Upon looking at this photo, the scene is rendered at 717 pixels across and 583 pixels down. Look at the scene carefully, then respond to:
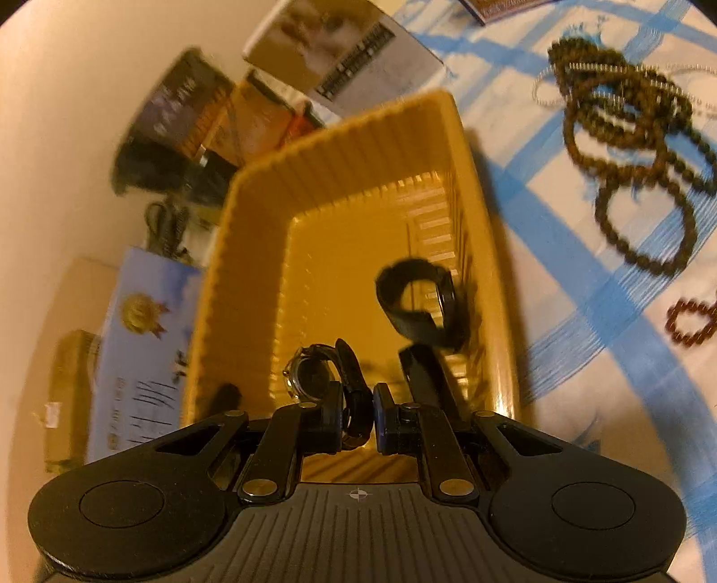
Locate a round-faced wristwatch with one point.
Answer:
[314, 377]

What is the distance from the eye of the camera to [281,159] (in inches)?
10.54

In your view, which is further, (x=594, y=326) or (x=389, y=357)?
(x=389, y=357)

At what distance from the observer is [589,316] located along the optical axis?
14.2 centimetres

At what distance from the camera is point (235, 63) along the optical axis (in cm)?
81.8

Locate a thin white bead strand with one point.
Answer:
(551, 85)

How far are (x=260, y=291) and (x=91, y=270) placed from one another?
1.338 m

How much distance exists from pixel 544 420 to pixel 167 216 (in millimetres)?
1079

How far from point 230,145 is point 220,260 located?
15.4 cm

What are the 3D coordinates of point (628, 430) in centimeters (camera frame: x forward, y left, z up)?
(11.0, -12.6, -5.6)

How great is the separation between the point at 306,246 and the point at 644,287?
27.6 cm

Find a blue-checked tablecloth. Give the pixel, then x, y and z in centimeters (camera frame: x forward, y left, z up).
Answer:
[583,314], at (14.5, -11.7, -0.2)

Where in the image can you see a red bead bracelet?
[693,321]

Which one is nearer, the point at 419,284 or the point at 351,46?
the point at 419,284

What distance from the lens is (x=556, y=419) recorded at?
0.141m

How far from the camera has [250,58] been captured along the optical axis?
265 mm

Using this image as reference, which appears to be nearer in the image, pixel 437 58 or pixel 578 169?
pixel 578 169

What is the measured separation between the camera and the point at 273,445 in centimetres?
7.1

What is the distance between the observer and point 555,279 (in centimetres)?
16.3

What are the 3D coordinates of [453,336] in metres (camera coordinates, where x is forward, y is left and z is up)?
(0.186, -0.055, -0.015)

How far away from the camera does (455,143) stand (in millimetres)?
184
